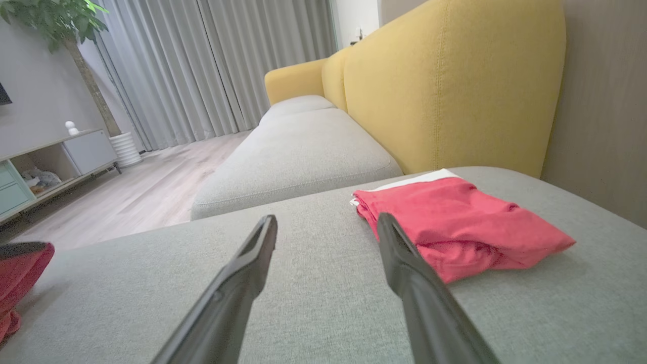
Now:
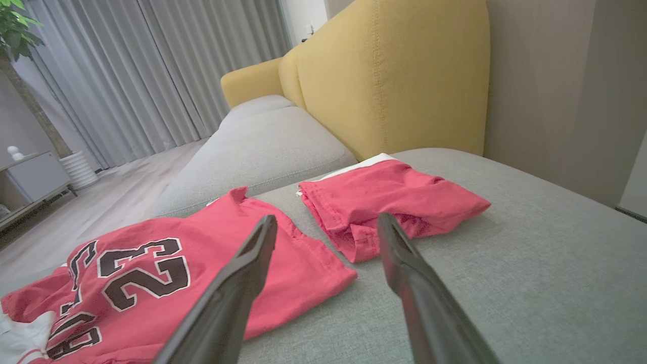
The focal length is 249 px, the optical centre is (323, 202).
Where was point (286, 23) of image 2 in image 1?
[334, 24]
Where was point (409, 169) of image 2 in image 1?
[474, 189]
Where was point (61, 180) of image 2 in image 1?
[109, 157]
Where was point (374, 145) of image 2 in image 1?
[424, 157]
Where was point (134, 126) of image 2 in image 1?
[179, 113]
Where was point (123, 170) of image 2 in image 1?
[165, 154]
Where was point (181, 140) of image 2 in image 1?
[220, 131]
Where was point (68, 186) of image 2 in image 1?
[115, 163]
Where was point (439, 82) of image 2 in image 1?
[504, 97]
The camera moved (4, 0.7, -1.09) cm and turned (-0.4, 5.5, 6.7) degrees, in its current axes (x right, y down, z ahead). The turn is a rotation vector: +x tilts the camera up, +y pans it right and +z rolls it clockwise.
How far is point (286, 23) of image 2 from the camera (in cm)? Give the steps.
Same point in image 1: (334, 24)
Lens distortion: small
Corrected for the turn = (334, 24) rotated by (0.4, -5.5, -6.7) degrees = (289, 22)
Parallax in x = 289 - 286 = 3 px, too small to triangulate
Estimated depth: about 293.5 cm
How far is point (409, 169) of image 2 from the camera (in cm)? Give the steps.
Same point in image 1: (474, 189)
Lens distortion: small
Corrected for the turn = (474, 189) rotated by (0.4, -5.5, -6.7) degrees = (441, 173)
Parallax in x = 441 - 409 = 32 px
Pixels from centre = 441 - 323 = 118 px
Depth = (focal length * move right - pixels from centre * move ahead) / parallax = (249 * 4 - 118 * (-1.09)) / 32 = (996 - (-128.62)) / 32 = 1124.62 / 32 = 35.1 cm
